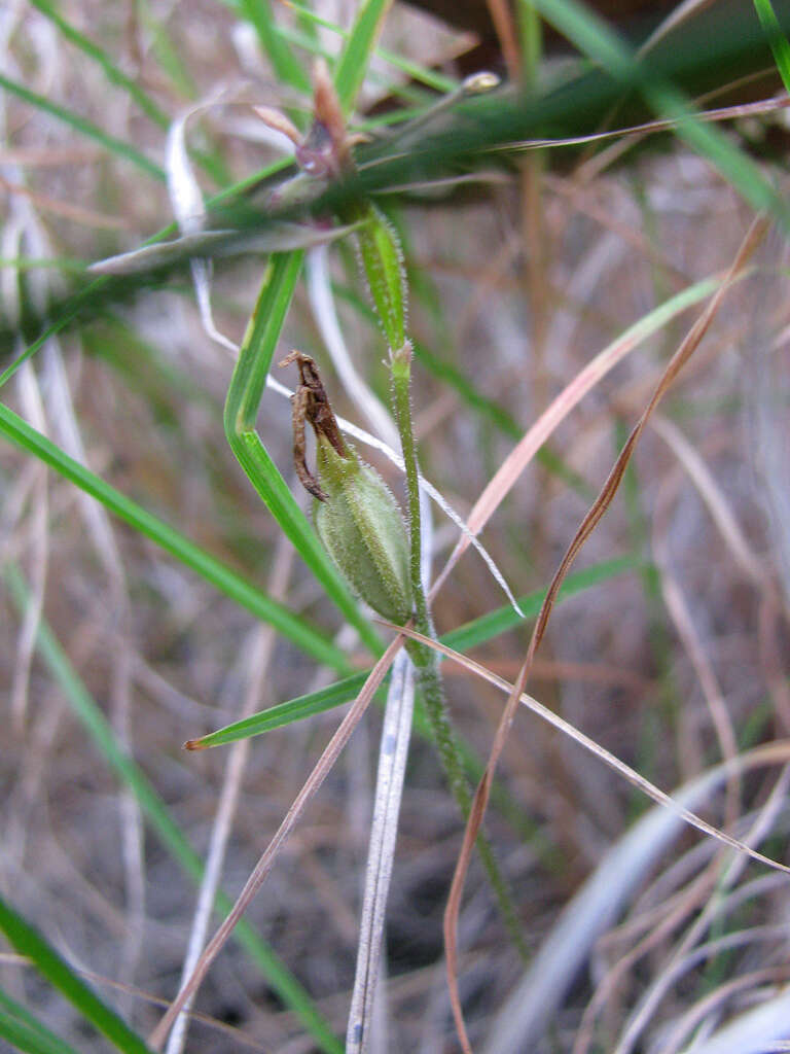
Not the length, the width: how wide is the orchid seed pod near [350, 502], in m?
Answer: 0.006 m, roughly.
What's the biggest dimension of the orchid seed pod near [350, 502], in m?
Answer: I'd say 0.020 m.
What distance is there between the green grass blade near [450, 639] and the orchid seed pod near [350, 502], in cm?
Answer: Roughly 1.9 cm in a straight line.
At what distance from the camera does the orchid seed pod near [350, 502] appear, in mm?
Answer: 84 mm from the camera.
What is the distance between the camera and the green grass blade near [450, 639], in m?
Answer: 0.097 m or so.
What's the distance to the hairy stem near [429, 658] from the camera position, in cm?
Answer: About 9.1 cm.
